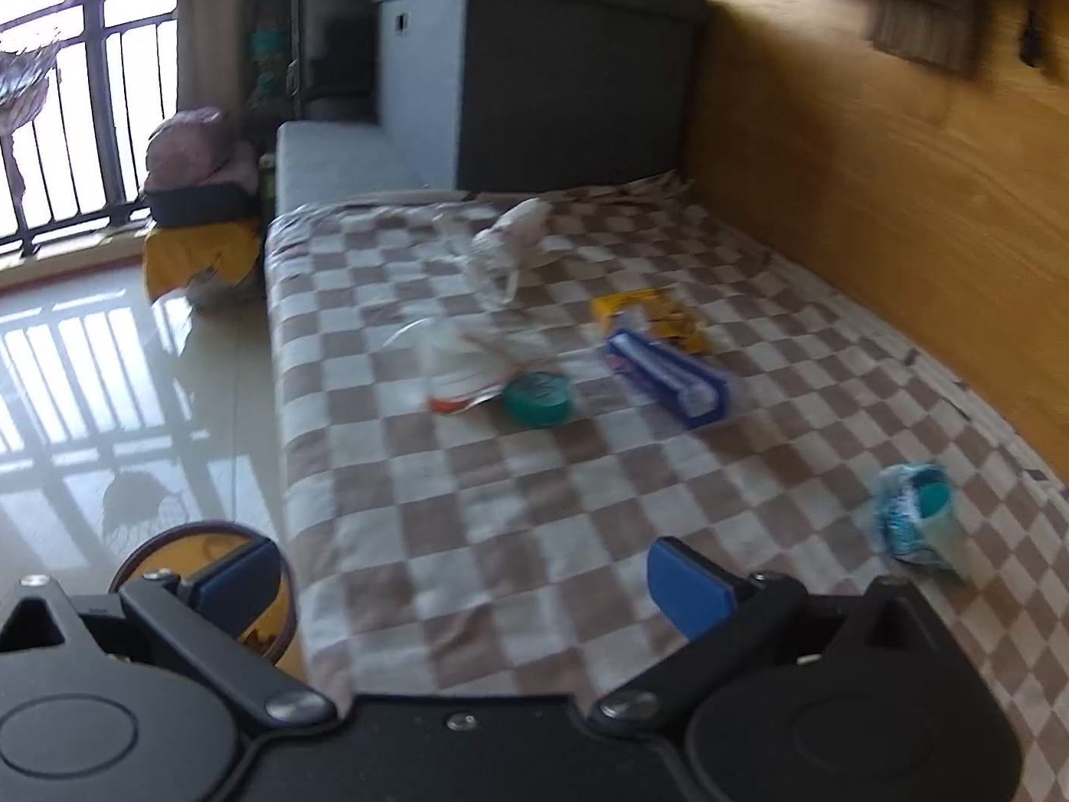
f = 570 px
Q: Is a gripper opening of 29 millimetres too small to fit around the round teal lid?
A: Yes.
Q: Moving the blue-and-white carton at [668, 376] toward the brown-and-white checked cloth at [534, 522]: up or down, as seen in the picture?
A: Down.
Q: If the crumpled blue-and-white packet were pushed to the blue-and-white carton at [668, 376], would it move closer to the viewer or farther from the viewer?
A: Farther.
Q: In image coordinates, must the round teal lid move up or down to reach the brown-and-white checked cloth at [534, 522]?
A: Down.
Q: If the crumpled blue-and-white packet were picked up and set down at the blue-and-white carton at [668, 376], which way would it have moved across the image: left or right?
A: Left.
